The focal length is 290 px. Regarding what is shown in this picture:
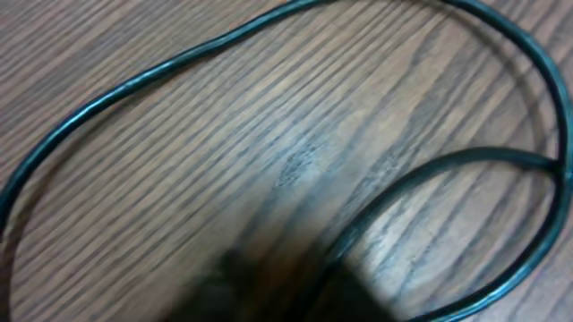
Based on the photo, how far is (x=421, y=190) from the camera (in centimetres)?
10.3

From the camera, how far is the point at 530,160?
4.01 inches

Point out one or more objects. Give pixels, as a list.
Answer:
- cable (179, 61)

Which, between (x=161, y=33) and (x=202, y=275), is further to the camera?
(x=161, y=33)

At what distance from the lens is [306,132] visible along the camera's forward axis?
10.9 cm

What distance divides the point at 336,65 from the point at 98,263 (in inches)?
4.48

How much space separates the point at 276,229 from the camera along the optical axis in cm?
10.2

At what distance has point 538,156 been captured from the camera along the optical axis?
102 millimetres

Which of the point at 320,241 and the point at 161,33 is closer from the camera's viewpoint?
the point at 320,241

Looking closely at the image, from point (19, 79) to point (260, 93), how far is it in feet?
0.329

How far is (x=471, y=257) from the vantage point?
0.097 metres

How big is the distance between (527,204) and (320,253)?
0.074 m

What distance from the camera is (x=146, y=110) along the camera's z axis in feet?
0.372

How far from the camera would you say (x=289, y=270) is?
0.099m

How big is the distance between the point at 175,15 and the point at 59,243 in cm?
10.0

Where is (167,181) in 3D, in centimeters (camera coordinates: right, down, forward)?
(-4.4, 0.7, 10.7)

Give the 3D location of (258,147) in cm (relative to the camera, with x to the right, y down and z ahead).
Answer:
(-1.1, -0.5, 10.8)
